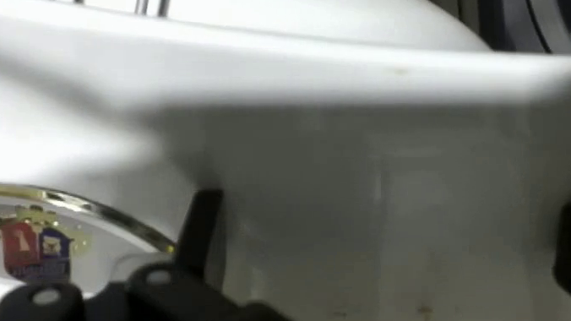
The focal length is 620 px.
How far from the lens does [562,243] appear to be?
0.531 ft

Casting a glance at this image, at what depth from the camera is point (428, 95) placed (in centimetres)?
13.9

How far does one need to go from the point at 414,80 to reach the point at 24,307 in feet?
0.296

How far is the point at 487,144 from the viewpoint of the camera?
146 millimetres

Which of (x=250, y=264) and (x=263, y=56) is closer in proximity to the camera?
(x=263, y=56)

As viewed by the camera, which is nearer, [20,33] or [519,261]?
[20,33]

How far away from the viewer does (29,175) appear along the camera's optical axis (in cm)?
16.1

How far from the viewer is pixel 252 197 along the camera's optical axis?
159 millimetres

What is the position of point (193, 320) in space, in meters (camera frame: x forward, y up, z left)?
(0.101, -0.026, 0.015)

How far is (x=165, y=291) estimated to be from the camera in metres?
0.112

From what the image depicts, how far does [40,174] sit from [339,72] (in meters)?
0.083

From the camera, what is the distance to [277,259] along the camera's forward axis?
6.78 inches

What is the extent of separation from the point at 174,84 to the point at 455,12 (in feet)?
1.864

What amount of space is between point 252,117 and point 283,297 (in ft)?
0.202

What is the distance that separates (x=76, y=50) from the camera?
13.7 centimetres

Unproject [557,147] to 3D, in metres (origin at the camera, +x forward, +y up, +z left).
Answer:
(0.146, 0.003, -0.064)
